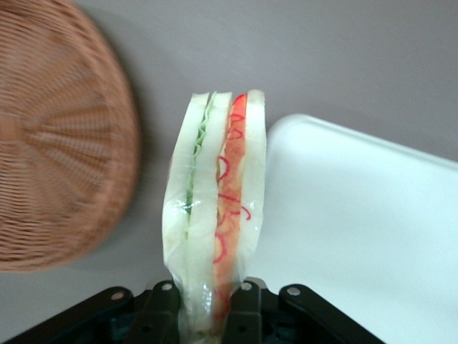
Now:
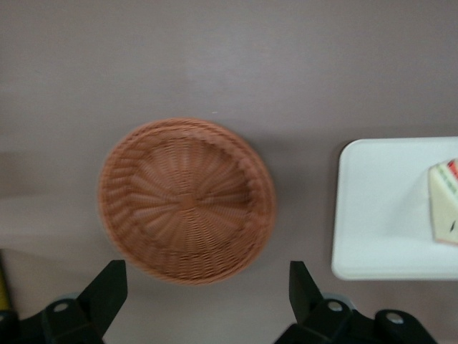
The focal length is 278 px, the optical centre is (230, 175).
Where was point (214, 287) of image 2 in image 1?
[31, 276]
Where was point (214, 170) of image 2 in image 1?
[61, 88]
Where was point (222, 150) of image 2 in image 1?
[80, 57]
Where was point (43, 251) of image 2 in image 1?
out of view
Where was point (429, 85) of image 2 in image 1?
[430, 67]
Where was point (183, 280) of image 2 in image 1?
out of view
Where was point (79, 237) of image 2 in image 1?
out of view
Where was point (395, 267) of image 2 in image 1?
hidden
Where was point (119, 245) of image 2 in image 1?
out of view
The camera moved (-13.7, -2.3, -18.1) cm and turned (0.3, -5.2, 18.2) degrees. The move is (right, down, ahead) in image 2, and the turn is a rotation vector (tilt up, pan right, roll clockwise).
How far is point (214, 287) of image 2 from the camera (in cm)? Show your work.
Match in image 1: (31, 276)
Lens distortion: small
Corrected for the turn = (31, 276) rotated by (-0.3, 5.2, -18.2) degrees = (105, 323)
Parallax in x = 105 - 214 = -109 px
Pixels from centre = 105 - 230 = -125 px
Depth = (focal length * move right - pixels from centre * move ahead) / parallax = (278 * (-13.7) - (-125) * (-18.1)) / (-109) = (-3808.6 - 2262.5) / (-109) = -6071.1 / (-109) = 55.7 cm
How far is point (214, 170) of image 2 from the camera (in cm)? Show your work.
Match in image 1: (61, 88)
Lens distortion: small
Corrected for the turn = (61, 88) rotated by (-0.3, 5.2, -18.2) degrees = (77, 144)
Parallax in x = 77 - 214 = -137 px
Pixels from centre = 77 - 230 = -153 px
Depth = (focal length * move right - pixels from centre * move ahead) / parallax = (278 * (-13.7) - (-153) * (-18.1)) / (-137) = (-3808.6 - 2769.3) / (-137) = -6577.9 / (-137) = 48.0 cm
